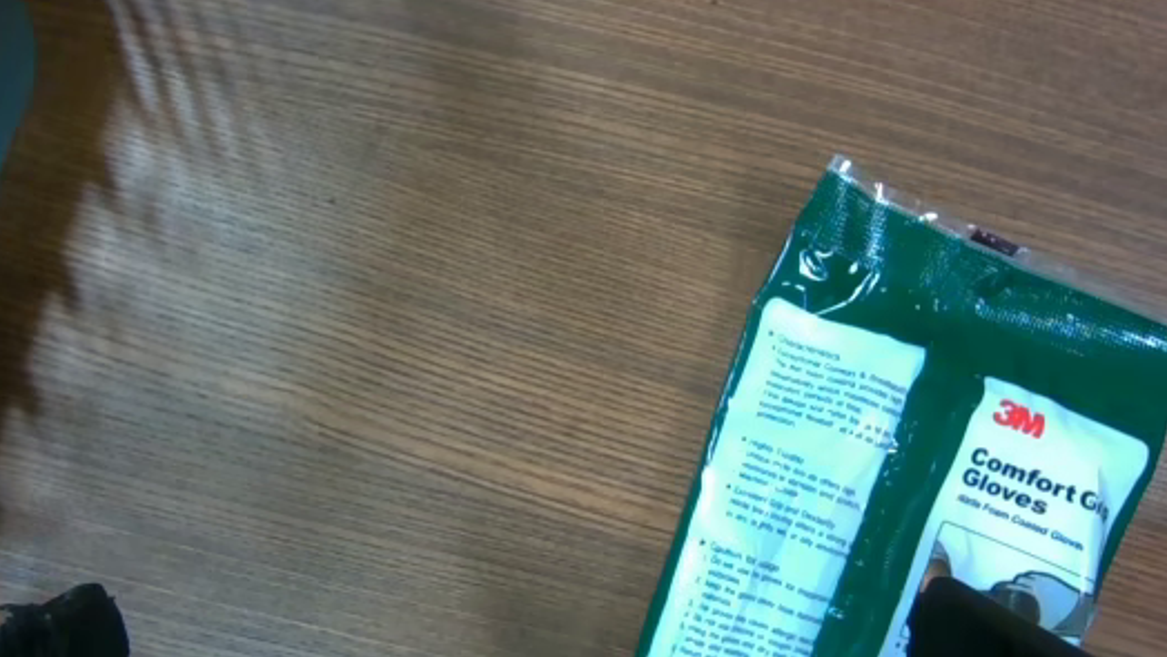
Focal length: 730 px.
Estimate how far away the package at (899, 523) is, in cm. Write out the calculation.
Real size ~ 12.8 cm
Edge pixels: (701, 455), (1097, 591)
Size in the image = sqrt((1097 - 701)**2 + (591 - 455)**2) = 419 px
Depth = focal length * real size / size in the image = 730 * 12.8 / 419 = 22.3 cm
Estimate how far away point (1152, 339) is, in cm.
22.7
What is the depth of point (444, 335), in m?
0.231
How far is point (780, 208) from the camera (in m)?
0.235
